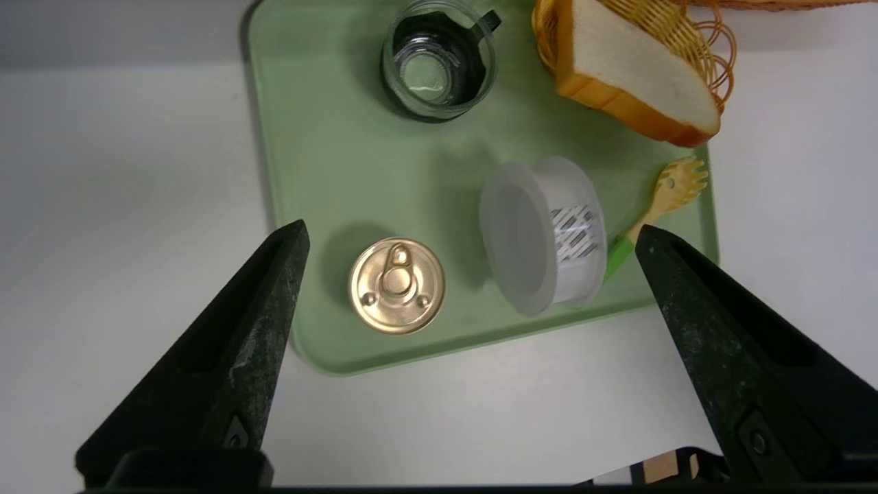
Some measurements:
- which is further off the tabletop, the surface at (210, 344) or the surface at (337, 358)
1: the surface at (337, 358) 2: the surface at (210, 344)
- 2
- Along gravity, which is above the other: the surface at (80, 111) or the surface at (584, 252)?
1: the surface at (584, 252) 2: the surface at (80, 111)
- 1
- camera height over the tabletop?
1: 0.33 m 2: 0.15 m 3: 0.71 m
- 1
